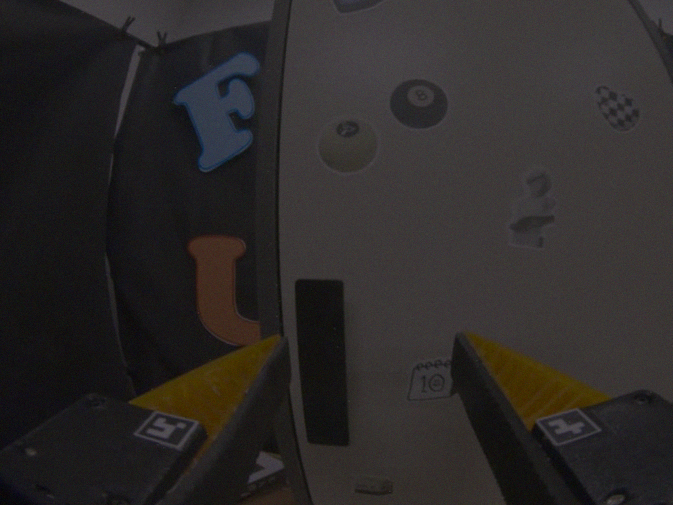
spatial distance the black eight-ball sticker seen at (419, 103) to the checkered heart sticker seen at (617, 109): 163 millimeters
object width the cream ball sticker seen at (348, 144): 43 millimeters
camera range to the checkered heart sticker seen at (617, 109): 218 millimeters
